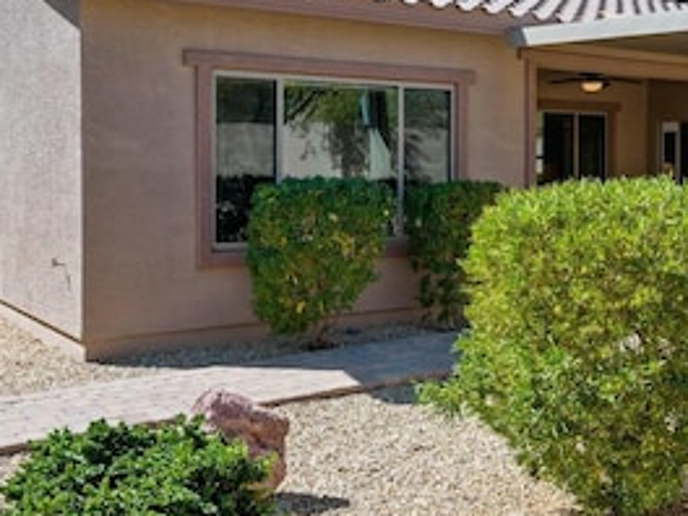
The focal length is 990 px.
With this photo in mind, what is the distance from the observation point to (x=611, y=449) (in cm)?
419

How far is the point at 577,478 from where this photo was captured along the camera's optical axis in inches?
169

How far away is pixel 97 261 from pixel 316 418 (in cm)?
291

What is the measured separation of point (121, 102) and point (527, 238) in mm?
5277

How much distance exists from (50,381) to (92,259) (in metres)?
1.09

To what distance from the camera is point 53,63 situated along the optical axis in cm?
933

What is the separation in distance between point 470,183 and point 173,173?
281cm

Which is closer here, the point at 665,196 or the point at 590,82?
the point at 665,196

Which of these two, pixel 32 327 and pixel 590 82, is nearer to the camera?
pixel 32 327

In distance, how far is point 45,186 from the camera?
31.8 feet

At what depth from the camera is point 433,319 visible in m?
10.1

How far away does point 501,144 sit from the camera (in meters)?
10.5

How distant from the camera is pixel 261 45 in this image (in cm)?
922

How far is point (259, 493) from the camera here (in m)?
3.66

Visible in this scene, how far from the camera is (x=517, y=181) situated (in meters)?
10.7

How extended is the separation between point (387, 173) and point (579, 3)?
4064mm

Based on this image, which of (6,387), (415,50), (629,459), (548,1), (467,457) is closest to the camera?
(629,459)

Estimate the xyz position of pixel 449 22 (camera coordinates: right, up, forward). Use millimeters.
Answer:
(1064, 2404, 9933)

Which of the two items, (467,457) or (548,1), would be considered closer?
(467,457)

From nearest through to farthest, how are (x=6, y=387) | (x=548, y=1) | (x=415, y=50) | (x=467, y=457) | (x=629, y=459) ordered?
(x=629, y=459)
(x=467, y=457)
(x=6, y=387)
(x=415, y=50)
(x=548, y=1)

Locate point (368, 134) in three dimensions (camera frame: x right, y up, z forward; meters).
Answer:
(0.25, 1.23, 9.88)

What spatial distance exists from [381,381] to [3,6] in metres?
6.08

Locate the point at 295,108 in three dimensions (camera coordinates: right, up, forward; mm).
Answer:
(-436, 1422, 9505)
